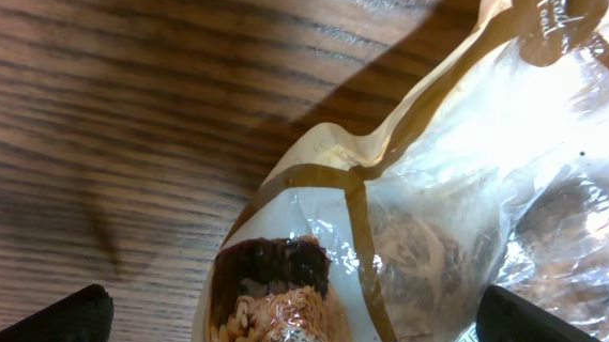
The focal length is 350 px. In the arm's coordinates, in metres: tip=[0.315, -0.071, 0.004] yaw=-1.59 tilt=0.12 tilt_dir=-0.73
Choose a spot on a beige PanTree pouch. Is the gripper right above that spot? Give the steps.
Beige PanTree pouch: pixel (462, 201)
Spot straight below the gripper: (282, 276)
Error right in the image ≈ 0.047 m
Error up in the image ≈ 0.028 m
Image right, in the arm's axes = (cos(yaw), sin(yaw)) = (cos(-1.59), sin(-1.59)) = (-0.019, -1.000)
Image up, in the arm's axes = (-sin(yaw), cos(yaw)) = (1.000, -0.019)
Move = error right × image right + error up × image up = 0.047 × (-0.019, -1.000) + 0.028 × (1.000, -0.019) = (0.027, -0.048) m
New position = tip + move = (0.315, -0.071) + (0.027, -0.048) = (0.342, -0.119) m
Length of the move = √(0.027² + (-0.048)²) = 0.055 m
Lined up (within 0.02 m)? 0.055 ≥ 0.02, so no
